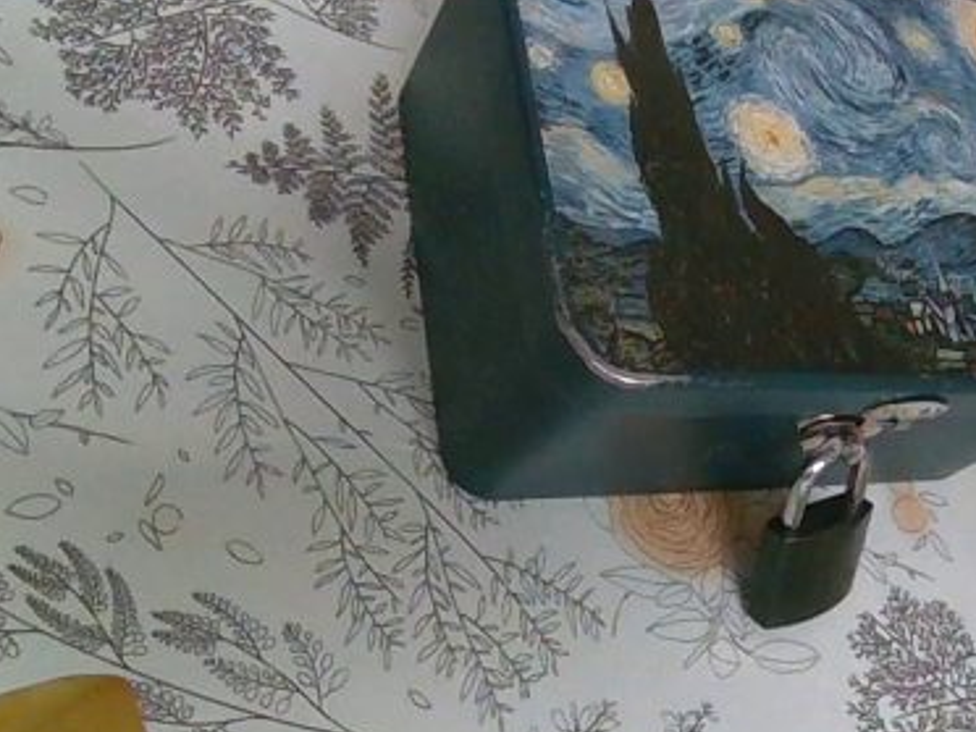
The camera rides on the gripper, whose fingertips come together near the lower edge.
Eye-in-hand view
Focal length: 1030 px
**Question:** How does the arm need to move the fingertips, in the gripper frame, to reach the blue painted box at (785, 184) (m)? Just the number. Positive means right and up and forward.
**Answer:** +0.031, +0.004, +0.150

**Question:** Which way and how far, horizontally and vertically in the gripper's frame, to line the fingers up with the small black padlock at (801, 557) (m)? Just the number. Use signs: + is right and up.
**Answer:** +0.038, -0.083

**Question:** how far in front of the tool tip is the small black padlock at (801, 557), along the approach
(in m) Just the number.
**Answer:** 0.130

